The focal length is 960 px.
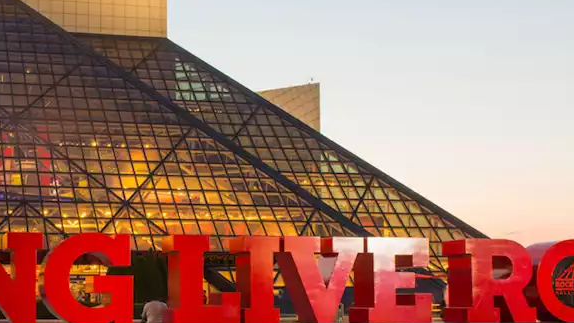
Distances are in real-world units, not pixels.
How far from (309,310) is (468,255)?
4.00 metres

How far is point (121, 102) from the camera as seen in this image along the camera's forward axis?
47.3m

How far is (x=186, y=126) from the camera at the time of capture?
153ft

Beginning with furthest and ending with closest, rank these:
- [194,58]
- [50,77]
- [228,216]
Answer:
[194,58]
[50,77]
[228,216]

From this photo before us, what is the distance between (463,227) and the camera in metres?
44.6

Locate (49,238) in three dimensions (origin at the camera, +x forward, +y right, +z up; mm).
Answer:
(36005, -9062, -2920)

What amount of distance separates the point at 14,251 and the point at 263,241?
5505 mm

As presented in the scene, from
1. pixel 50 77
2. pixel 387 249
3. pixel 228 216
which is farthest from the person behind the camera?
pixel 50 77

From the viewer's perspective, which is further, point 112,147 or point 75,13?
point 75,13

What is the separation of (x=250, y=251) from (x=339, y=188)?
25.1 m

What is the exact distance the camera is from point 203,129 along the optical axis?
4646 cm

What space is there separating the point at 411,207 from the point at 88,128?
15.4 metres

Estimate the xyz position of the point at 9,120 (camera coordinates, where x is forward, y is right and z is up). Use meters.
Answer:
(42.88, -12.59, 1.91)

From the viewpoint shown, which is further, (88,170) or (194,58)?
(194,58)

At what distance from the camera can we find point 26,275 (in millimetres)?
18992

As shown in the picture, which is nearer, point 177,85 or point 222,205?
point 222,205

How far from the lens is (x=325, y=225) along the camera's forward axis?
40.8 metres

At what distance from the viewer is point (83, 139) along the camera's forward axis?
42845mm

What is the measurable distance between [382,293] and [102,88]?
2930 centimetres

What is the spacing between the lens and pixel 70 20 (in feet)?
199

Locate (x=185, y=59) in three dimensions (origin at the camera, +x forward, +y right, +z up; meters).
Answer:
(59.02, -6.22, 6.24)

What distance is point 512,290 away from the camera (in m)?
22.7

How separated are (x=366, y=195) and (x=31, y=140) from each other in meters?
15.7
